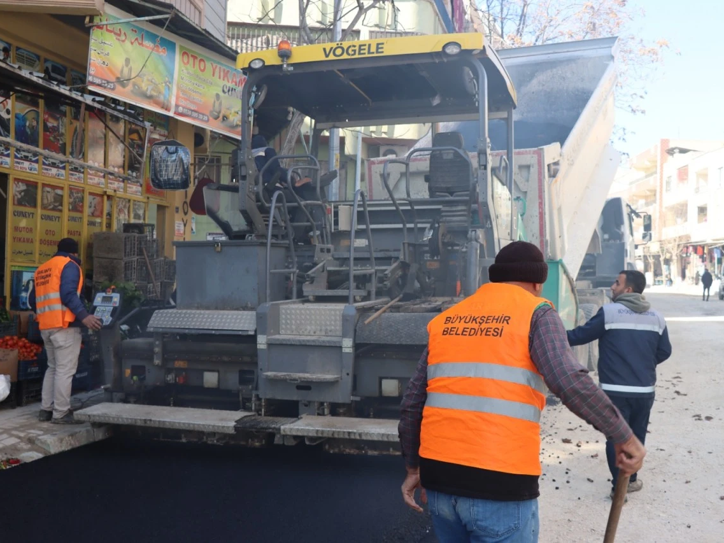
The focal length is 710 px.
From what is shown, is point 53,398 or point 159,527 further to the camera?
point 53,398

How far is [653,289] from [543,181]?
35855 mm

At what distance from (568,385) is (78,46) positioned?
9.33m

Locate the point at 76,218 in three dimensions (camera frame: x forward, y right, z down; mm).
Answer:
(9655, -3840, -719)

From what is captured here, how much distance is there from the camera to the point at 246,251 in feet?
17.5

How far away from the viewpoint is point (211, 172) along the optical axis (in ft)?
49.2

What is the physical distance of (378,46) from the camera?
17.5 feet

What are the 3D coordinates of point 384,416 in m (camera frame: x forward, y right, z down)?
(4.99, 0.16, 1.02)

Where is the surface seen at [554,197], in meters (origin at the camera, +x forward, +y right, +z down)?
(7.88, 2.13, -0.83)

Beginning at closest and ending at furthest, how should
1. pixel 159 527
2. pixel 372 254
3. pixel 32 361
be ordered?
pixel 159 527, pixel 372 254, pixel 32 361

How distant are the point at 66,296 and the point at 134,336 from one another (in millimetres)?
676

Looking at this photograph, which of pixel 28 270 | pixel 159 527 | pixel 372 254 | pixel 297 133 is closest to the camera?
pixel 159 527

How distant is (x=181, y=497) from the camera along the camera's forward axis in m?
4.59

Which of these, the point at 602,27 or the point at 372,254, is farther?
the point at 602,27

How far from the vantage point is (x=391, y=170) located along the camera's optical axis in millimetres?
8394

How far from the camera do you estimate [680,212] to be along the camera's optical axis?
49.0 metres

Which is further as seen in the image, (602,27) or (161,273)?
(602,27)

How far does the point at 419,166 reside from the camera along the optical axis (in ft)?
27.1

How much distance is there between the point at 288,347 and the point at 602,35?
23147mm

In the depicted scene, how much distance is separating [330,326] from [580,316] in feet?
16.1

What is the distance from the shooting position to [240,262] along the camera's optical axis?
534 cm

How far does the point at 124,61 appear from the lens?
921cm

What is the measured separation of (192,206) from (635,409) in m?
4.28
